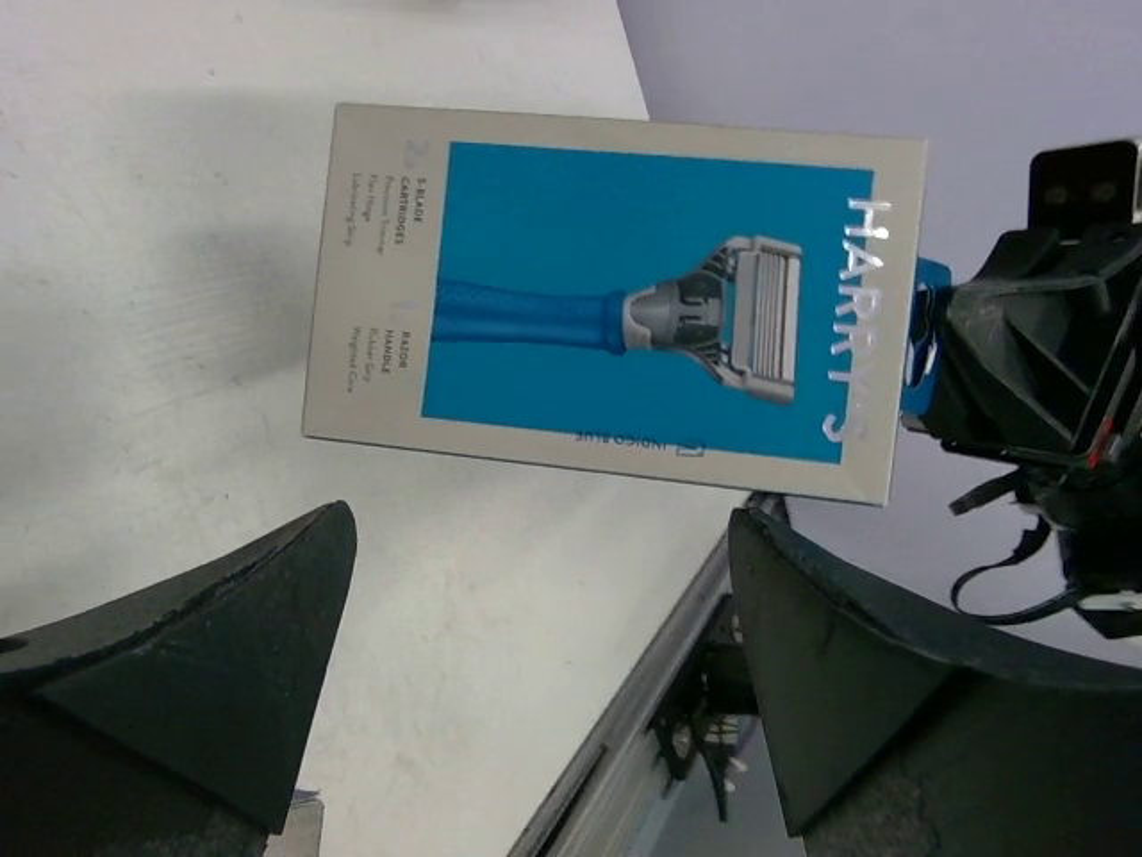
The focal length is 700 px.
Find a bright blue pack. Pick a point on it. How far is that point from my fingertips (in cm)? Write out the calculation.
Where the fingertips would meet: pixel (543, 517), depth ≈ 14.9 cm
Bright blue pack: pixel (612, 295), depth ≈ 22.0 cm
Forward = object depth - fingertip depth = 22.0 - 14.9 = 7.1 cm
Right of the fingertips ≈ 1.9 cm
Down from the fingertips ≈ -6.1 cm
Total distance = √(forward² + right² + down²) = √(7.1² + 1.9² + (-6.1)²) = 9.6 cm
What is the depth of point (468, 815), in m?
0.399
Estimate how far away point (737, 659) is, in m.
0.628
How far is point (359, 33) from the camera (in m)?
0.411
